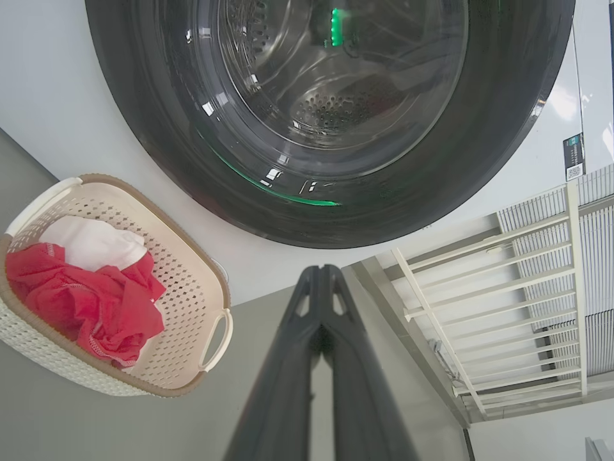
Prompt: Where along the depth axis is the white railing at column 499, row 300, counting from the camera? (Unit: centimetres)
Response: Approx. 170.0 cm

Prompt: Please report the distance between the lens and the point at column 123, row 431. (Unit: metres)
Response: Approx. 0.452 m

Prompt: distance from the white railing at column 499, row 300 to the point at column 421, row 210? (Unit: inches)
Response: Approx. 64.8 in

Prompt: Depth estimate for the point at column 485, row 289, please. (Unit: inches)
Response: Approx. 65.5 in

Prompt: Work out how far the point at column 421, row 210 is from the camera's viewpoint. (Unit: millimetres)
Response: Approx. 405 mm

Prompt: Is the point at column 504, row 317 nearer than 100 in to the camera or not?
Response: Yep

